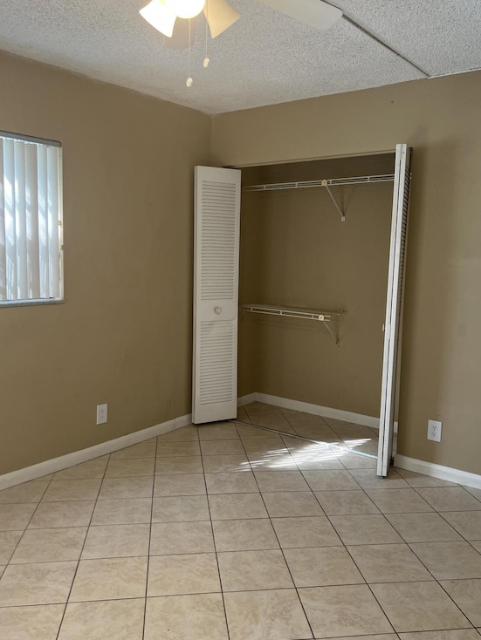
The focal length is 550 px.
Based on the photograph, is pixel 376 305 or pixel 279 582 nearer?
pixel 279 582

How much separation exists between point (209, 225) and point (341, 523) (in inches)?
89.1

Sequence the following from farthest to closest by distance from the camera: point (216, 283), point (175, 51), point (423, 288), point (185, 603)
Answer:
point (216, 283) → point (423, 288) → point (175, 51) → point (185, 603)

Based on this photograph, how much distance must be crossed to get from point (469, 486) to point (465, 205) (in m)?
1.64

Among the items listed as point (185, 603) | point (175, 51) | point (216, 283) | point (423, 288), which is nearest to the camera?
point (185, 603)

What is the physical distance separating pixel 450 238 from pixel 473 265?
205 millimetres

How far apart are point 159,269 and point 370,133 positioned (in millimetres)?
1660

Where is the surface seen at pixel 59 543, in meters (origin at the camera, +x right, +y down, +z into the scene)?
(-0.82, 1.02, 2.51)

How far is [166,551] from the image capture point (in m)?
2.47

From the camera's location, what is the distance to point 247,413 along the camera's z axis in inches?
181

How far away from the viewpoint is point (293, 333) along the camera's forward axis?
4.76 m

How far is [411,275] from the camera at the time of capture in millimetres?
3385

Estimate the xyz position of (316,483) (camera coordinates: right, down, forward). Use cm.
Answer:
(45, 96, 325)

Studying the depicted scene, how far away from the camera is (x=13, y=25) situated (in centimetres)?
252

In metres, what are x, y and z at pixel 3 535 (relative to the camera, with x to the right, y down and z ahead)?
(-1.10, 1.00, 2.56)

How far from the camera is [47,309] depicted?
317 cm

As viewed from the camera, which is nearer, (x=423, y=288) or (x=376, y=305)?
(x=423, y=288)

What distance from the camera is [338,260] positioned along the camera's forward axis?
4423 mm

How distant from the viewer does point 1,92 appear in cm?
285

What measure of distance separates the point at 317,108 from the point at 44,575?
310 cm

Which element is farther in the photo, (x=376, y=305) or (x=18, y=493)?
(x=376, y=305)

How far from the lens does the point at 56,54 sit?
9.50 ft

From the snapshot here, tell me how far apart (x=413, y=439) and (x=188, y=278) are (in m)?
1.93
